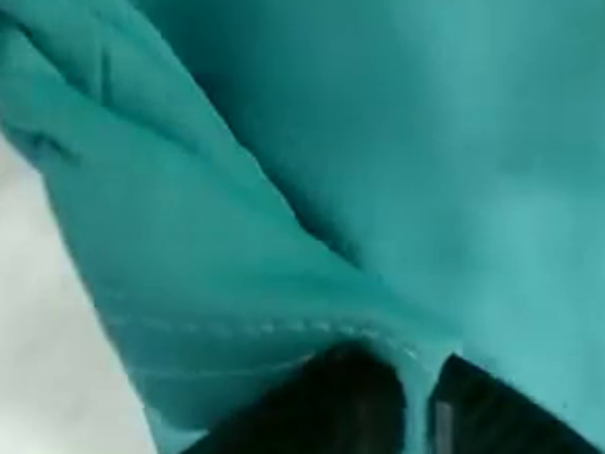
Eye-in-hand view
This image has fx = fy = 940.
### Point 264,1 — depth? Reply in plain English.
The camera is 12.8 cm from point 264,1.

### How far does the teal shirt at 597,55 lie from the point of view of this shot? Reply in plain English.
12.2 cm or so.

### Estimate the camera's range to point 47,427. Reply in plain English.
Roughly 17.3 cm.

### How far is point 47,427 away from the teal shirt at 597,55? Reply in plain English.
My estimate is 11.3 cm.

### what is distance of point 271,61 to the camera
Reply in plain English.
Somewhere near 13.1 cm.

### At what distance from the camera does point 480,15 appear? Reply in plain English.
It's about 12.3 cm away.

